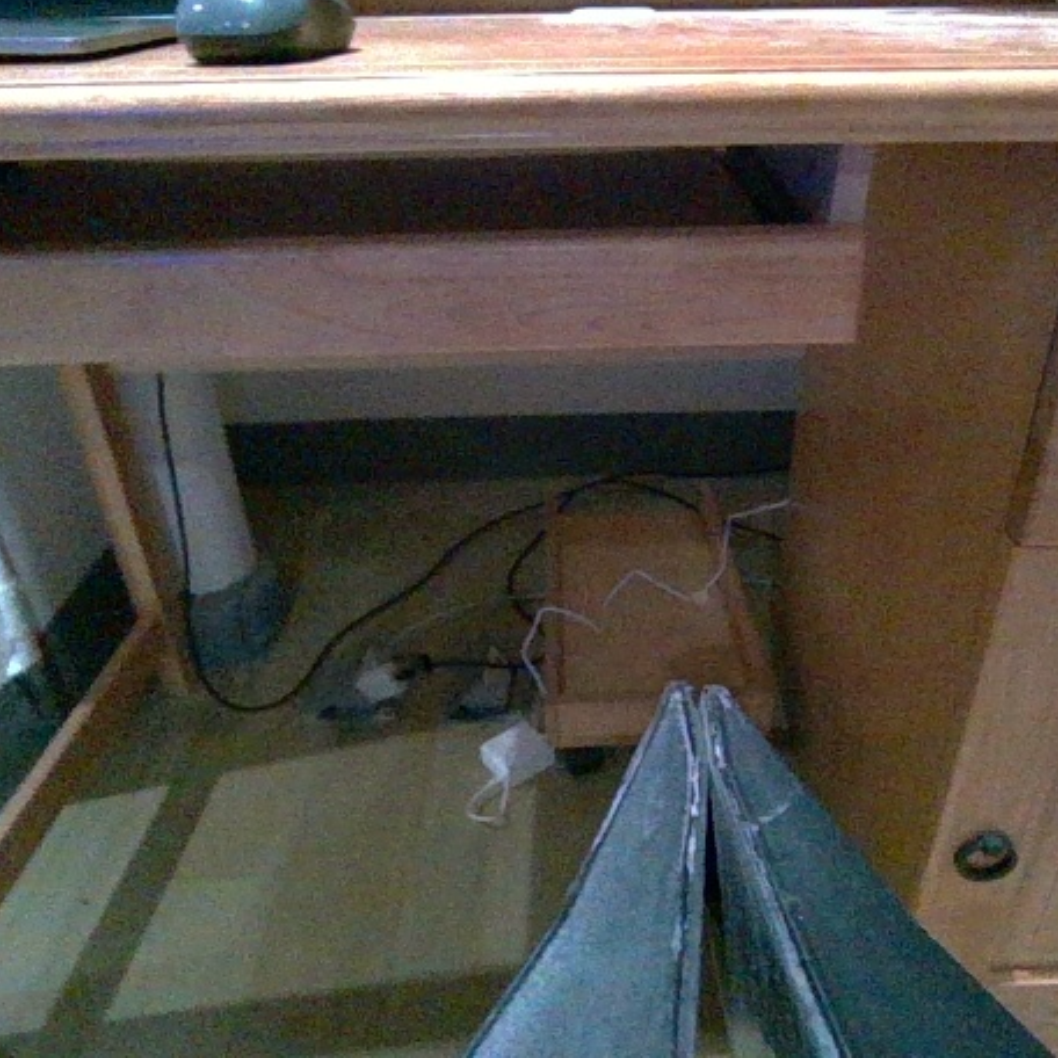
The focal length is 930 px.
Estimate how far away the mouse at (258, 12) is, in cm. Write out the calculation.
Real span ≈ 8.0 cm
Endpoints: (177, 12), (351, 12)
Apparent span = 351 - 177 = 174 px
Depth = focal length · real span / apparent span = 930 · 8.0 / 174 = 42.8 cm
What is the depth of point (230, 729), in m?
1.096
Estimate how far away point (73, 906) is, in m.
0.901
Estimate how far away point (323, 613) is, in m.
1.287
